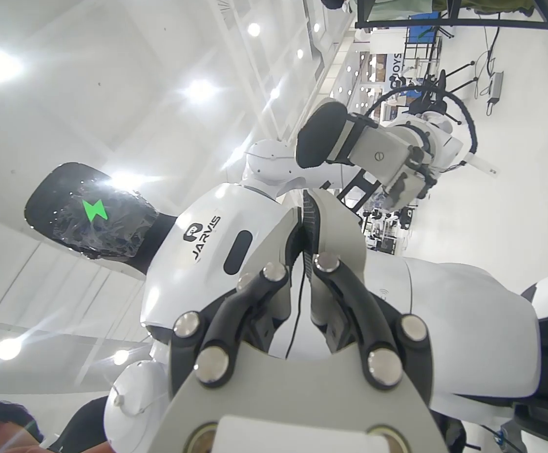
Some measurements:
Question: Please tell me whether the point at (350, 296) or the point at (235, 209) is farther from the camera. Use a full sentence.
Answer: Comparing the point at (235, 209) and the point at (350, 296), the more distant object is the point at (235, 209).

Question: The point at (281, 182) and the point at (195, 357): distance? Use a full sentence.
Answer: The distance separating the point at (281, 182) and the point at (195, 357) is roughly 47.8cm.

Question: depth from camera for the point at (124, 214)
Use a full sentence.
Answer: From the viewpoint of this photo, the point at (124, 214) is 46.3cm away.

